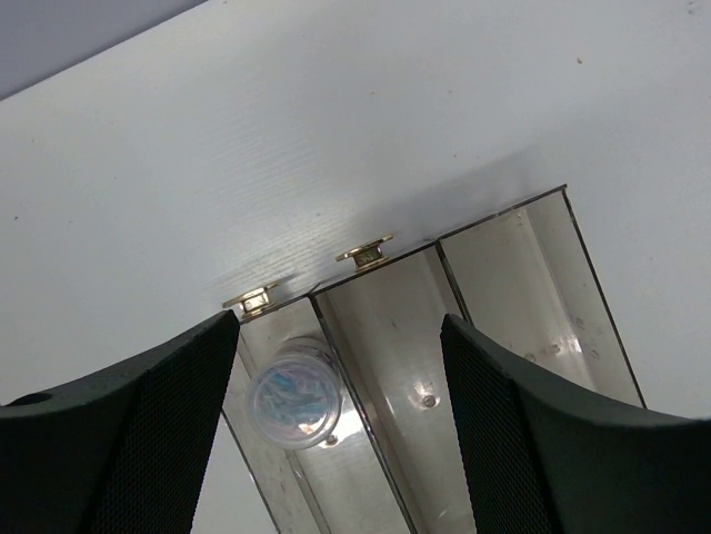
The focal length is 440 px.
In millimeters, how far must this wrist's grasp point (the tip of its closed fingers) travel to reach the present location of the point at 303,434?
148

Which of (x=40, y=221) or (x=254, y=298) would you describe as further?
(x=40, y=221)

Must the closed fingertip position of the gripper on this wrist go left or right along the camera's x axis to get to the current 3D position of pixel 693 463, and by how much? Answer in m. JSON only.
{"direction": "right", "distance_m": 0.040}

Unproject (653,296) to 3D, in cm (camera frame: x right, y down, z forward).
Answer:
(21.4, 1.9, 30.8)

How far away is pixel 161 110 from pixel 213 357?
0.242 metres

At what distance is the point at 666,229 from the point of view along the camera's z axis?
304 millimetres

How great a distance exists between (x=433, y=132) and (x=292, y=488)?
0.892ft

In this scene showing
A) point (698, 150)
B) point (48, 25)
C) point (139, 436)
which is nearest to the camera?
point (139, 436)

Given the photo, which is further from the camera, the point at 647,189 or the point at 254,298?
the point at 647,189

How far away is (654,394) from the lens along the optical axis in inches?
12.32

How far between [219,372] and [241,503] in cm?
24.5

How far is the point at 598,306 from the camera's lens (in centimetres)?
30.1

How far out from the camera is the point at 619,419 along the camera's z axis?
6.4 centimetres

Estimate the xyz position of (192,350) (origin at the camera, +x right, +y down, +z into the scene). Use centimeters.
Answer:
(-4.2, 2.1, 11.3)

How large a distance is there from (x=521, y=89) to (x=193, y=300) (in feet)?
0.904

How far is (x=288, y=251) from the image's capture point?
0.311 metres

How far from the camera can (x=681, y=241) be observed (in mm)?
304

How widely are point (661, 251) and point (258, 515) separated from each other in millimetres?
353

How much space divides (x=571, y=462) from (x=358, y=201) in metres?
0.260

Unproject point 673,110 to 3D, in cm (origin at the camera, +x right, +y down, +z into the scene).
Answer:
(22.1, -11.0, 29.7)

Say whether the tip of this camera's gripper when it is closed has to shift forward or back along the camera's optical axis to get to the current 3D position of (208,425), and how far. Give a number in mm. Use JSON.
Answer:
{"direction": "back", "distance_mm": 24}

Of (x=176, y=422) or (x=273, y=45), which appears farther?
(x=273, y=45)

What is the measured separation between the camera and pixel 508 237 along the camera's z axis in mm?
306

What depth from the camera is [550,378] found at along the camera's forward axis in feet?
0.299

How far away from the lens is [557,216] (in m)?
0.305

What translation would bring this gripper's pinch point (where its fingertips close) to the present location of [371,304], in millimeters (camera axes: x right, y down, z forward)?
(19, 7, 163)

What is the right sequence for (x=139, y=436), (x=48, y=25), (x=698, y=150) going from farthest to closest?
1. (x=698, y=150)
2. (x=48, y=25)
3. (x=139, y=436)
